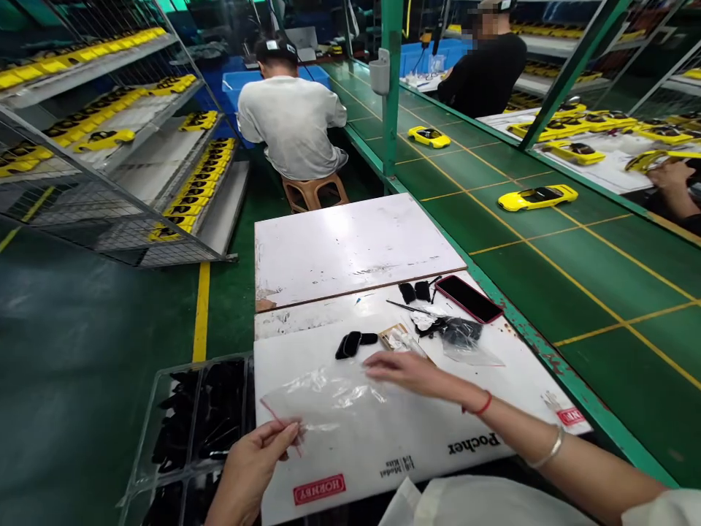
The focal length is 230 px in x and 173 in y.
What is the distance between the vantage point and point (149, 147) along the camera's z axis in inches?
61.73

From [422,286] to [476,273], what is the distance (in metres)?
0.171

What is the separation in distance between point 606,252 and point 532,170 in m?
0.539

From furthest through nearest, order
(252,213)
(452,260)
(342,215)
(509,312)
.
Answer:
(252,213), (342,215), (452,260), (509,312)

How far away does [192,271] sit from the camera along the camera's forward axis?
66.93 inches

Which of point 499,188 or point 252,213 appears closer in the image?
point 499,188

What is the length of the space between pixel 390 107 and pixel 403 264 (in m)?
0.656

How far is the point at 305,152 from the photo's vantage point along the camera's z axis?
125.5cm

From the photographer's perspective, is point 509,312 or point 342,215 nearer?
point 509,312

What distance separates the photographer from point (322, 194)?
185.7 centimetres

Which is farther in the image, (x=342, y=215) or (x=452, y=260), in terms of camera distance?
(x=342, y=215)

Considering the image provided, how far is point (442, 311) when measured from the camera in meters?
0.522

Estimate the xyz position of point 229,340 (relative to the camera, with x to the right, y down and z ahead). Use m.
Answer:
(-0.696, 0.588, 1.337)

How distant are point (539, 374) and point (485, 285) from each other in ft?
0.907

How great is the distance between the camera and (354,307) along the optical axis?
0.600 m

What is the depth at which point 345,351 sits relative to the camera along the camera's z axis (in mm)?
517

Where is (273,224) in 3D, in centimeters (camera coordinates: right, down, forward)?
(-27.5, -18.2, 82.4)

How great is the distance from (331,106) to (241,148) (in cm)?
150.7

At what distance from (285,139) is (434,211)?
92.5 centimetres

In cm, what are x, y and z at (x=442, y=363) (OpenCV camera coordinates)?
(19.9, 28.5, 47.9)

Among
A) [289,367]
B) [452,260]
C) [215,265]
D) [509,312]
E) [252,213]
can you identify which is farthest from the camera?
[252,213]

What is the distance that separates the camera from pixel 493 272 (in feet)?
2.082

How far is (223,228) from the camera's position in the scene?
5.779ft
